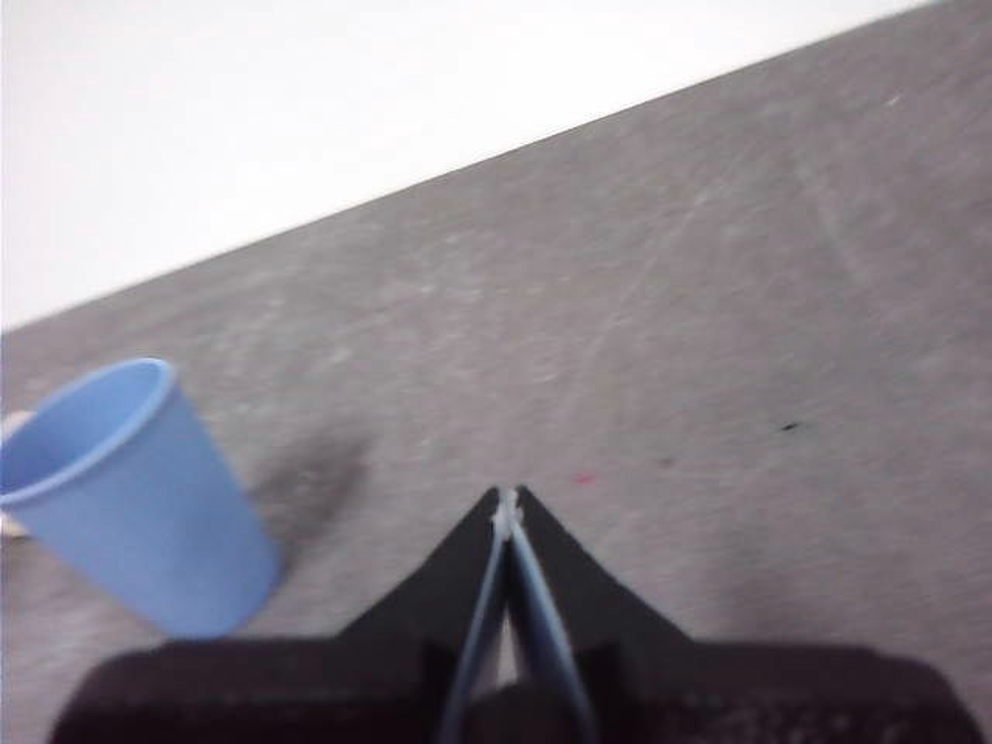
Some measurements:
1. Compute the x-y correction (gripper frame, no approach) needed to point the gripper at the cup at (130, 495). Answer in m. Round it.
left by 0.14 / down by 0.06
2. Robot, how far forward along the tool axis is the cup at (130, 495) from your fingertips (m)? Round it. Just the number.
0.11
